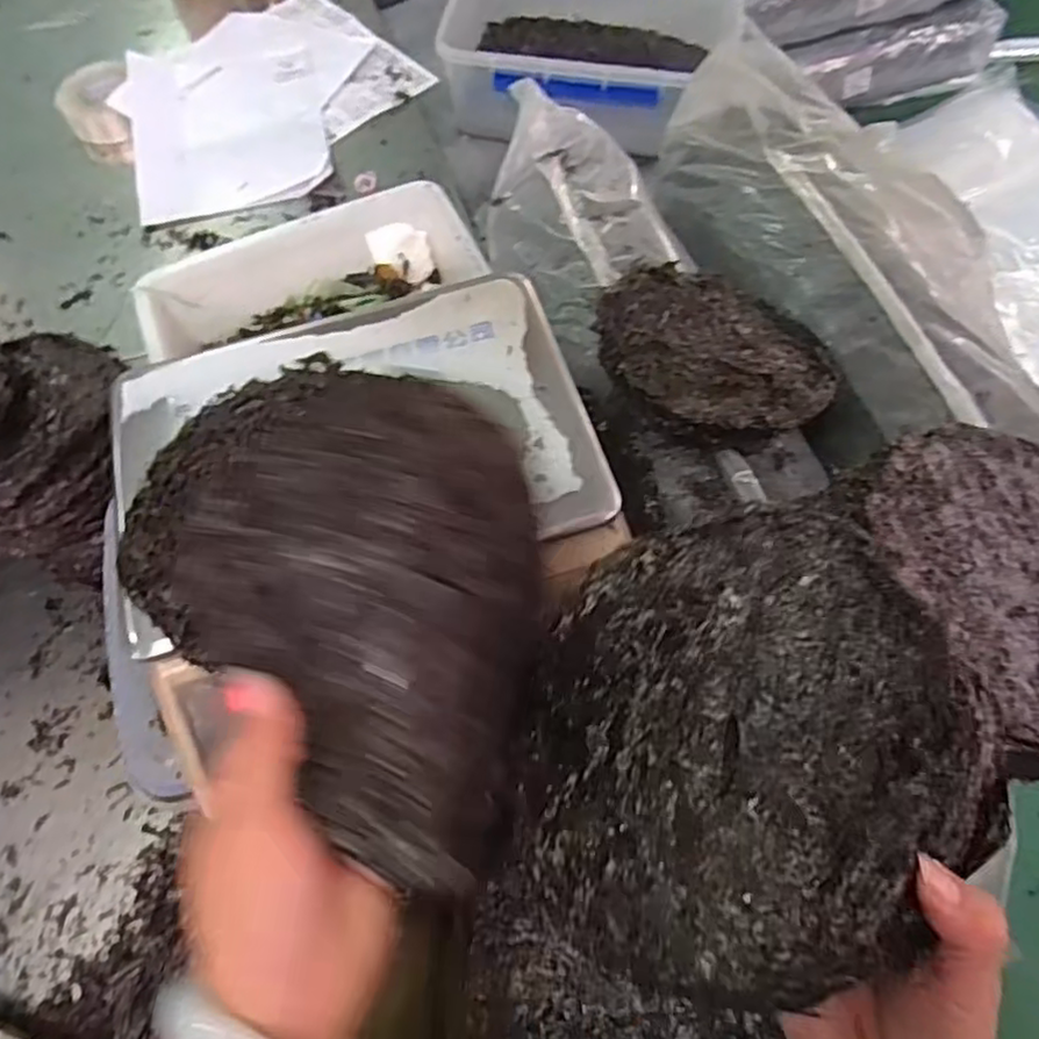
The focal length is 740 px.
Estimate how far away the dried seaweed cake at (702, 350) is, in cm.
64.4
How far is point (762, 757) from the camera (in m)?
0.311
